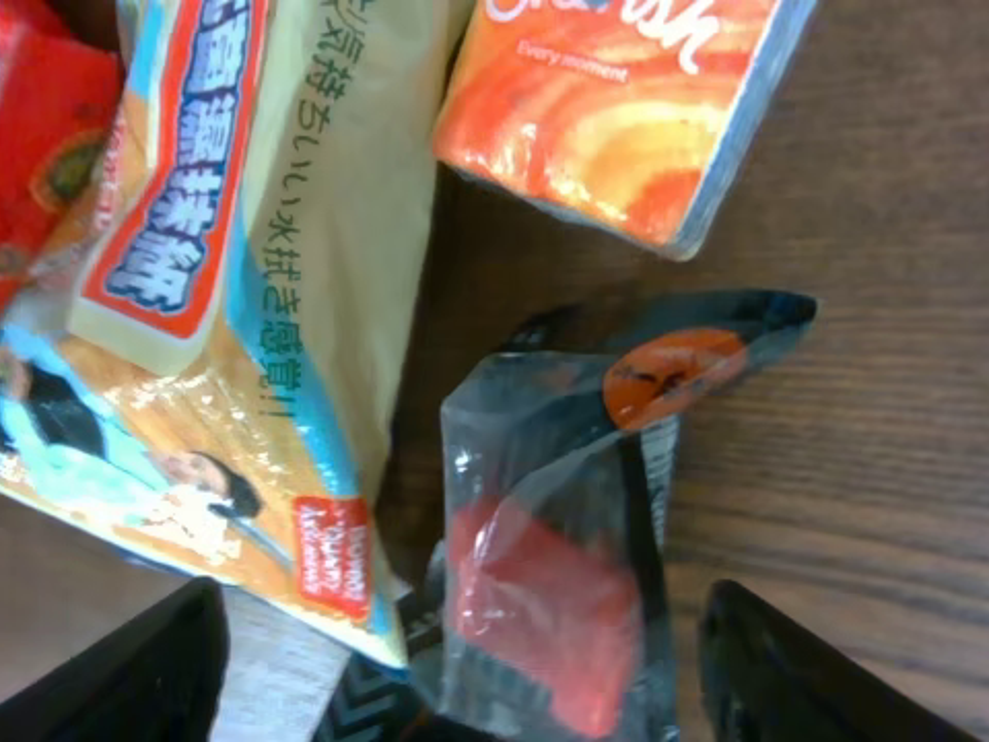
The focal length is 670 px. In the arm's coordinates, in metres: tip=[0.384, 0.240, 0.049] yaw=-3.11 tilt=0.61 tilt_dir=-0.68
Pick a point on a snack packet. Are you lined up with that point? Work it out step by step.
Snack packet: pixel (188, 374)
Going straight down, the gripper lands at: (507, 577)
Error right in the picture ≈ -0.062 m
Error up in the picture ≈ 0.032 m
Picture right, in the arm's axes = (cos(yaw), sin(yaw)) = (cos(-3.11), sin(-3.11)) = (-1.000, -0.032)
Picture up, in the arm's axes = (-sin(yaw), cos(yaw)) = (0.032, -1.000)
Move = error right × picture right + error up × picture up = -0.062 × (-1.000, -0.032) + 0.032 × (0.032, -1.000) = (0.063, -0.030) m
Goal = tip + move = (0.384, 0.240) + (0.063, -0.030) = (0.447, 0.210) m
Length of the move = √(0.063² + (-0.030)²) = 0.070 m
Lined up (within 0.02 m)? 0.070 ≥ 0.02, so no
